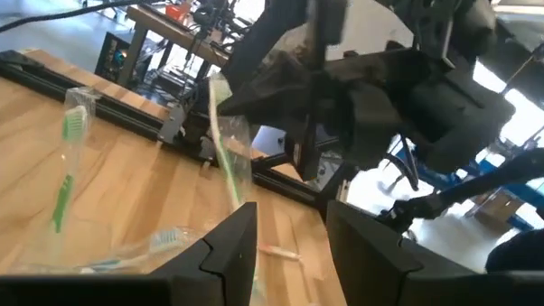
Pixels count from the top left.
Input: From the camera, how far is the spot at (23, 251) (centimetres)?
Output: 30.3 centimetres
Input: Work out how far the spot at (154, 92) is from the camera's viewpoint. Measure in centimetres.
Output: 230.7 centimetres
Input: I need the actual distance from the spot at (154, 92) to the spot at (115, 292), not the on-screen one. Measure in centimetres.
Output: 250.0 centimetres
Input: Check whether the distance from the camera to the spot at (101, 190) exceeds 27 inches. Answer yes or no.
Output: no
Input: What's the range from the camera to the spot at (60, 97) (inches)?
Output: 21.7 inches
